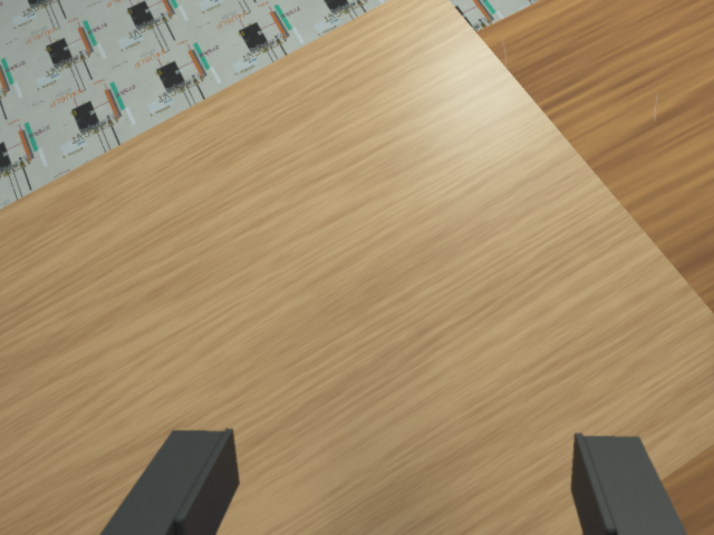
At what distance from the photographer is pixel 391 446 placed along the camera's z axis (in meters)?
0.27

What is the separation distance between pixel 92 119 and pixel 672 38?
1.40m

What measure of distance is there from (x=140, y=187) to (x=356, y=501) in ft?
0.59

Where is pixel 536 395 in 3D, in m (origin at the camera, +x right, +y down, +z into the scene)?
(0.073, 0.052, 0.266)

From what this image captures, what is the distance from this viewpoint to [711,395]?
0.836 ft

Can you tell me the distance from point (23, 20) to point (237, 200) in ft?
5.26

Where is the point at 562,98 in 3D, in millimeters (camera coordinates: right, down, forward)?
(99, -81, 314)

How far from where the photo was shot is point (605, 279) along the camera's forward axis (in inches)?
10.96

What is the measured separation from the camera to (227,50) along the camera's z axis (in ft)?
4.97

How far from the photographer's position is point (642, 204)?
0.947 feet

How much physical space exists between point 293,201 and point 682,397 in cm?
18.8

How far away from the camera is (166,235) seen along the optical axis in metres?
0.32

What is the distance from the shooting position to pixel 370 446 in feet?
0.88

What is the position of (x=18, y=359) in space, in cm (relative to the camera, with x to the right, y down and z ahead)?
(-15.0, 4.1, 30.6)

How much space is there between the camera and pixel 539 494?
0.25 m

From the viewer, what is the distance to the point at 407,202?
30.6cm
